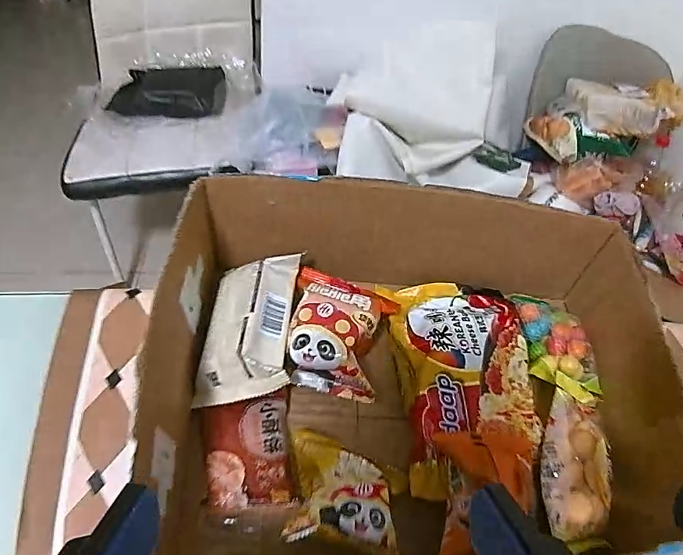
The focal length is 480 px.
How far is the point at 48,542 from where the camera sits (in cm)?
27.1

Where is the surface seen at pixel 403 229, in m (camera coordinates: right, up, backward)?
(0.048, 0.038, -0.365)

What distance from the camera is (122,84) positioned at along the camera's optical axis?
3.731 ft

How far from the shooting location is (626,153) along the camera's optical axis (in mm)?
797

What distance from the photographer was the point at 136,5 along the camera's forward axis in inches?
39.35

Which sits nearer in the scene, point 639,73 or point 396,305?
point 396,305

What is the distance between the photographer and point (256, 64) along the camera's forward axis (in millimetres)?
1119

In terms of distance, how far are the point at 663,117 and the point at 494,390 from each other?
0.819 metres

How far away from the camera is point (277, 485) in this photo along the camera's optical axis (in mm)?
297

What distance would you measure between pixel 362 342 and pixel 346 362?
2.3 centimetres

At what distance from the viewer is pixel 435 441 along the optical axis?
0.306 meters

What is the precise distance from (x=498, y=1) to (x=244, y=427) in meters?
1.019

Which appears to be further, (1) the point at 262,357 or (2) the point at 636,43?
(2) the point at 636,43

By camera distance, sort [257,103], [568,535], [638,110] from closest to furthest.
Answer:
1. [568,535]
2. [638,110]
3. [257,103]

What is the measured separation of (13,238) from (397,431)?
5.170 ft

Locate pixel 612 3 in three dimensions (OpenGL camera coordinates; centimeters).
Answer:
(62.2, 65.8, -82.8)

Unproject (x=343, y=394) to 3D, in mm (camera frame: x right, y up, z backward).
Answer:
(2, -85, -336)

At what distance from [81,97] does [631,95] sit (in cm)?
129.5

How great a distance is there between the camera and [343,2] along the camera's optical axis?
928 mm

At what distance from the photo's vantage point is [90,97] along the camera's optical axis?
108.9 centimetres

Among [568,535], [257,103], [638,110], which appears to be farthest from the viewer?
[257,103]

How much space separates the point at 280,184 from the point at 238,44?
98.1cm

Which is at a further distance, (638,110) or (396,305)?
(638,110)
